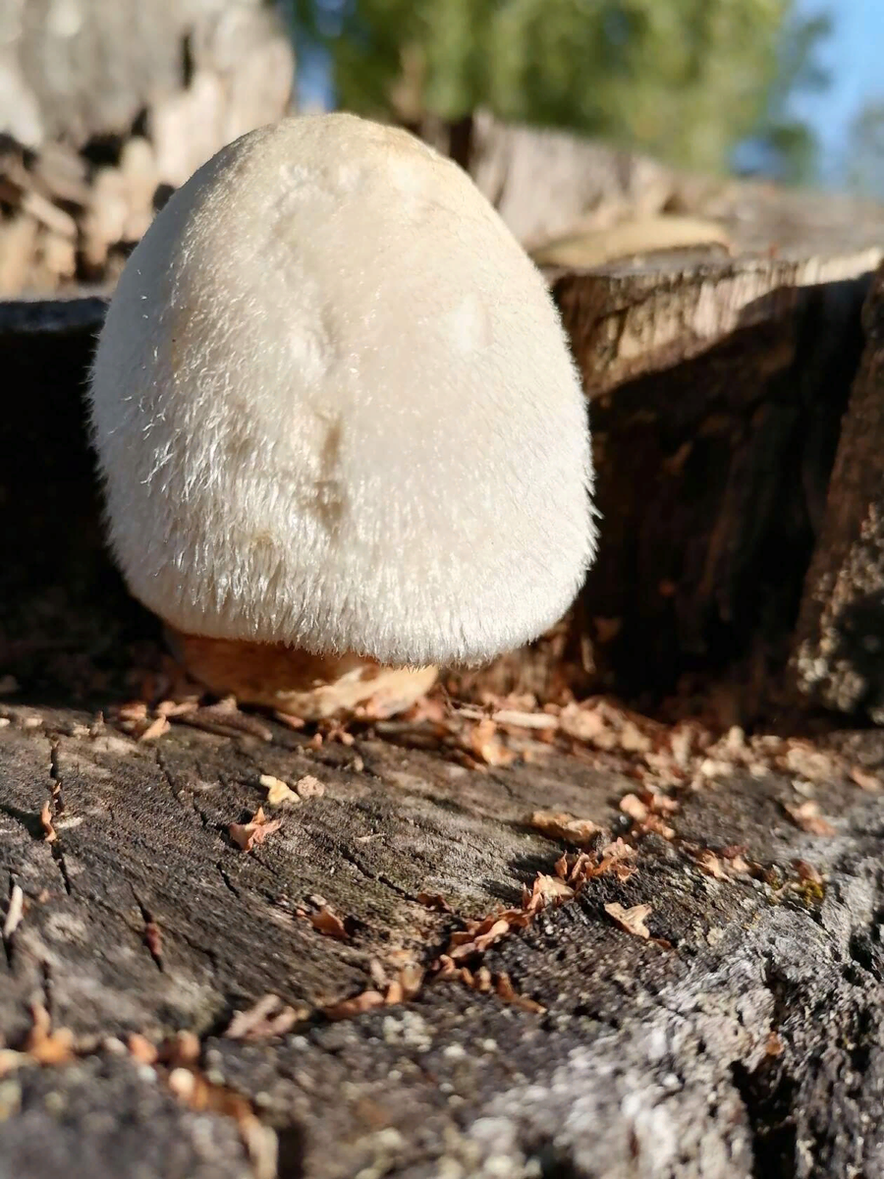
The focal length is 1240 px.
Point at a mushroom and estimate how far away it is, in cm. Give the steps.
Pixel: (341, 424)
Endpoints: (294, 118), (383, 712)
Apparent size = sqrt((383 - 294)^2 + (712 - 118)^2) = 601 px
Physical size ≈ 5.9 cm
Distance from the camera = focal length * physical size / apparent size = 1240 * 5.9 / 601 = 12.2 cm
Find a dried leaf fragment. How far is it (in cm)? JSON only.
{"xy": [564, 826], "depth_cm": 12.7}
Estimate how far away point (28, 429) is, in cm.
16.8
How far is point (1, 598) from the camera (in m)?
0.17
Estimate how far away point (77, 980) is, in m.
0.10
